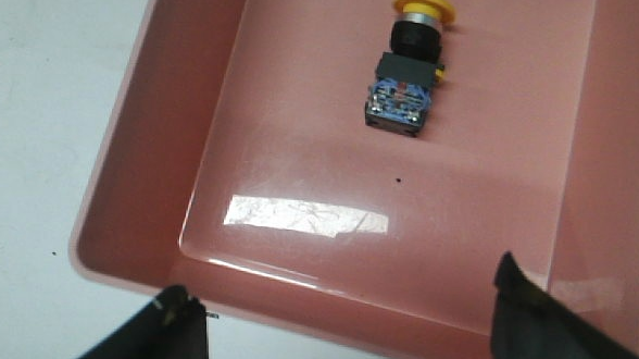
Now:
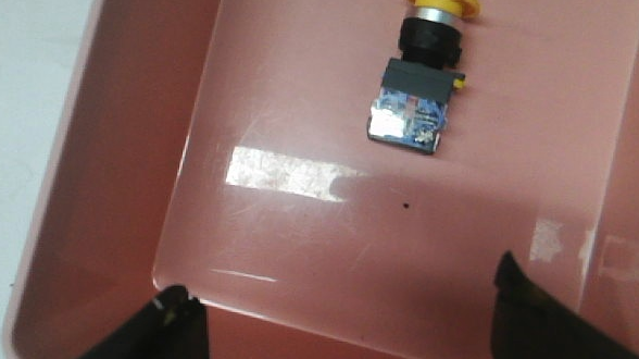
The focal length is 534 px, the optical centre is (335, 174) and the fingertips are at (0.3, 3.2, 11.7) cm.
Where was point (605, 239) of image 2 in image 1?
[569, 210]
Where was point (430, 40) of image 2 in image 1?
[416, 38]
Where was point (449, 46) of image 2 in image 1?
[431, 44]
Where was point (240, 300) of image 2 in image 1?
[254, 262]
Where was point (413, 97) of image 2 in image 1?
[402, 83]
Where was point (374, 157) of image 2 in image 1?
[370, 139]
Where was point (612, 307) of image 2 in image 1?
[576, 260]
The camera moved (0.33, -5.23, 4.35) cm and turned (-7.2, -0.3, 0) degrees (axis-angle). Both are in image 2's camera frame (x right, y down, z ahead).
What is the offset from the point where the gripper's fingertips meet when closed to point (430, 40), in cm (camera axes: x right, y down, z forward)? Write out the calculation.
Match in image 1: (416, 38)
Lens distortion: small
Without the rotation = (416, 38) rotated by (7.2, 0.3, 0) degrees = (422, -36)
Disparity in y = -36 - 40 = -76 px
Pixels from centre = -36 - 174 = -210 px
Depth = (focal length * move down - pixels from centre * move ahead) / disparity = (534 * (-5.23) - (-210) * 4.35) / (-76) = (-2792.82 - (-913.5)) / (-76) = -1879.32 / (-76) = 24.7 cm
Right of the camera = (x - centre x) * depth / focal length = (430 - 335) * 24.7 / 534 = 4.4 cm
Down from the camera = (y - centre y) * depth / focal length = (40 - 174) * 24.7 / 534 = -6.2 cm
Offset = (right, down, depth) - fingertips = (4.4, -6.2, 24.7) - (0.3, 3.2, 11.7) = (4.1, -9.4, 13.0) cm
Between the fingers? no
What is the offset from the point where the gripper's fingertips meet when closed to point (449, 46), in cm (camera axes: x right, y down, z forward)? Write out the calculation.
Match in image 1: (431, 44)
Lens distortion: small
Without the rotation = (431, 44) rotated by (7.2, 0.3, 0) degrees = (438, -30)
Disparity in y = -30 - 46 = -76 px
Pixels from centre = -30 - 174 = -204 px
Depth = (focal length * move down - pixels from centre * move ahead) / disparity = (534 * (-5.23) - (-204) * 4.35) / (-76) = (-2792.82 - (-887.4)) / (-76) = -1905.42 / (-76) = 25.1 cm
Right of the camera = (x - centre x) * depth / focal length = (449 - 335) * 25.1 / 534 = 5.4 cm
Down from the camera = (y - centre y) * depth / focal length = (46 - 174) * 25.1 / 534 = -6.0 cm
Offset = (right, down, depth) - fingertips = (5.4, -6.0, 25.1) - (0.3, 3.2, 11.7) = (5.1, -9.2, 13.4) cm
Between the fingers? no
